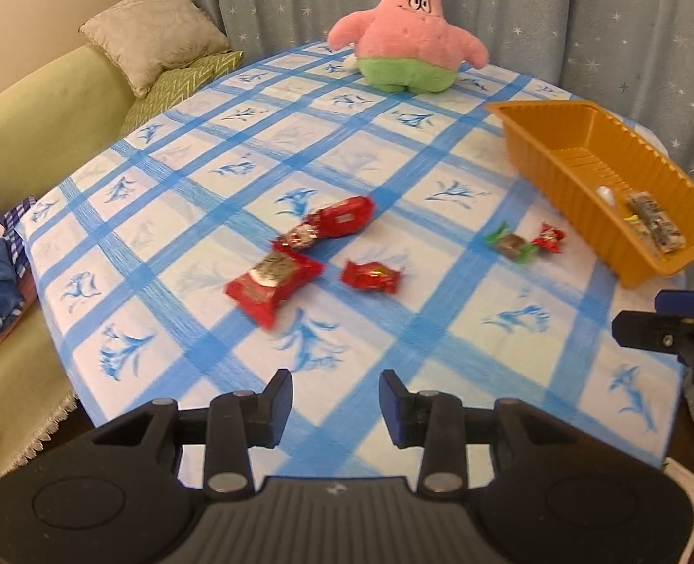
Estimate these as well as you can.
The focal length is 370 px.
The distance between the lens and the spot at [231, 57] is 98.1 cm.
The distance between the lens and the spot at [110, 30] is 83.9 cm.
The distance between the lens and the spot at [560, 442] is 7.0 cm.
